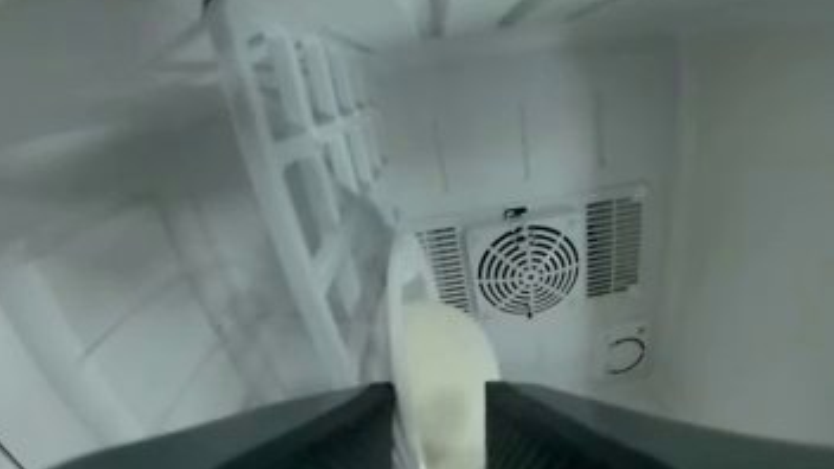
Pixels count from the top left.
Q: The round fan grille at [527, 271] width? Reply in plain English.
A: Roughly 3.2 inches.
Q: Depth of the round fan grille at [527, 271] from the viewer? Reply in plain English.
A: Close to 10.3 inches.
